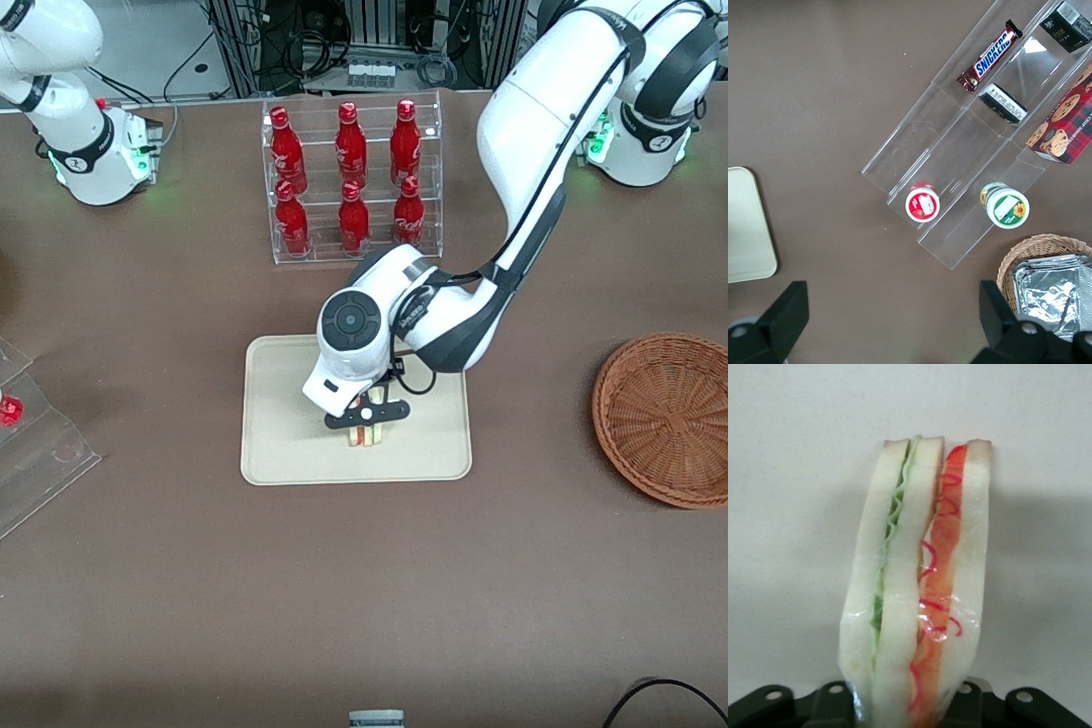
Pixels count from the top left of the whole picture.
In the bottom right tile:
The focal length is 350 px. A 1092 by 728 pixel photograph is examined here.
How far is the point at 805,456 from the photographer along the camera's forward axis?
0.575 feet

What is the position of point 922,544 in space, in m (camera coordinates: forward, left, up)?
(0.126, -0.005, 0.001)

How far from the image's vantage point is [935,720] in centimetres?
10.5

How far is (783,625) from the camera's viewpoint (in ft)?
0.666

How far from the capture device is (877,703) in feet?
0.356

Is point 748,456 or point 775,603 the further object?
point 775,603

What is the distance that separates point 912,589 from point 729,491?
12.1cm

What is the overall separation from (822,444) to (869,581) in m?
0.084

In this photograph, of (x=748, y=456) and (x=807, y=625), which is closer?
(x=748, y=456)

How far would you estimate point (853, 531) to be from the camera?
0.602 ft

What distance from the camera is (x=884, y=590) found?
118 mm

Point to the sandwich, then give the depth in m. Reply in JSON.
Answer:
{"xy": [920, 590], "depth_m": 0.117}

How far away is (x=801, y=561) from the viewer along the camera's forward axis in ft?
0.627

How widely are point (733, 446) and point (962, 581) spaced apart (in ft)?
0.438

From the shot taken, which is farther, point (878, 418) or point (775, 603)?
point (775, 603)

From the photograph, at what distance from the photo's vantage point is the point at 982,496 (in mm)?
137

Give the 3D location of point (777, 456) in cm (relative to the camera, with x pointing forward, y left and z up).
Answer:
(17.6, 6.4, 4.3)

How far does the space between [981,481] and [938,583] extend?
0.165 ft
